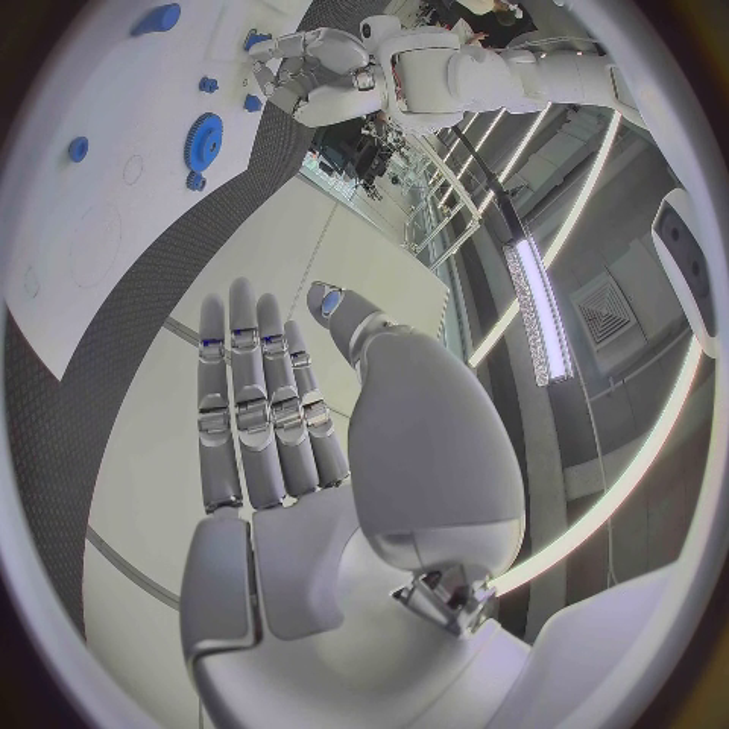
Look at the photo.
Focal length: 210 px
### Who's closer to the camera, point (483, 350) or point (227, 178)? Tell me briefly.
The closer one is point (227, 178).

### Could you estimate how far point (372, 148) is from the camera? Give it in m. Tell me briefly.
I'd estimate 1.39 m.

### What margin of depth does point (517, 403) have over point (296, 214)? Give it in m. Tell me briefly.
Point (517, 403) is 0.64 m farther back.

